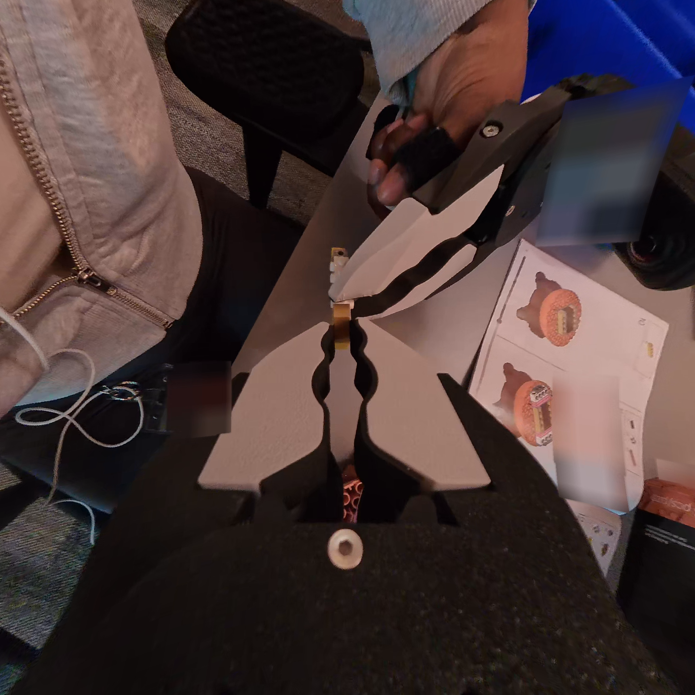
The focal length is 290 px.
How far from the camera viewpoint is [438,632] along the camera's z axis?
0.134 feet

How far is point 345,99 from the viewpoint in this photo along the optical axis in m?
0.283

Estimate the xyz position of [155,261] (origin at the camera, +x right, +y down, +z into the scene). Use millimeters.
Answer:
(-143, -64, 217)

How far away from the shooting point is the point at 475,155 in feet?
0.379

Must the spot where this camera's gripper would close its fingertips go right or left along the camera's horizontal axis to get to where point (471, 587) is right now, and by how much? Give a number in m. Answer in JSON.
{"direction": "right", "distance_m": 0.021}

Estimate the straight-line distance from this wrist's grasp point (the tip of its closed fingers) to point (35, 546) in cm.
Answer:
108.4

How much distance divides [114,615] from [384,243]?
128mm

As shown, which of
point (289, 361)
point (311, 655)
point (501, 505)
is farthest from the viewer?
point (289, 361)

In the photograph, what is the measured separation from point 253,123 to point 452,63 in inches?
8.71

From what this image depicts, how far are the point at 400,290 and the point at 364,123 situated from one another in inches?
7.86

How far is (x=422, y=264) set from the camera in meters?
0.165

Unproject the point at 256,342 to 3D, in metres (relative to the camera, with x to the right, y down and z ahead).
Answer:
(-0.070, -0.004, 0.223)

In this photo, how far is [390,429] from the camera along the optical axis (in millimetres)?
75

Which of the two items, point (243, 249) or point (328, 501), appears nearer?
point (328, 501)

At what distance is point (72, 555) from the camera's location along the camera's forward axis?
73.1 centimetres

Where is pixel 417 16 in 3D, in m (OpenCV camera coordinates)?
(0.037, -0.176, 0.155)

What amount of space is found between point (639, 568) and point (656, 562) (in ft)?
0.047

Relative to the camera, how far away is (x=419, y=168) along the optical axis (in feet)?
0.428

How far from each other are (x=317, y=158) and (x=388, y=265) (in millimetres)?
226

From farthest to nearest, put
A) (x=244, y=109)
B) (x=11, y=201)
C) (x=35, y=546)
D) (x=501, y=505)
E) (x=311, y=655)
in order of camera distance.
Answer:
1. (x=35, y=546)
2. (x=244, y=109)
3. (x=11, y=201)
4. (x=501, y=505)
5. (x=311, y=655)

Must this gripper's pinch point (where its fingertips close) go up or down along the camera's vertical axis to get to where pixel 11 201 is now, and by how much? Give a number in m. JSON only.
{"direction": "up", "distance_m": 0.054}

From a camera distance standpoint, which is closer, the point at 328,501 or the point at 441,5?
the point at 441,5

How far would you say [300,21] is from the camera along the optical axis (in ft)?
0.931

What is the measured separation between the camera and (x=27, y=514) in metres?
0.724

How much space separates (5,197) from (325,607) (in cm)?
19.6

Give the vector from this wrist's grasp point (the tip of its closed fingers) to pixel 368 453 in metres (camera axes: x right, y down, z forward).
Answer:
(0.007, 0.035, -0.073)

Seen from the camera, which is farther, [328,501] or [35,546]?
[35,546]
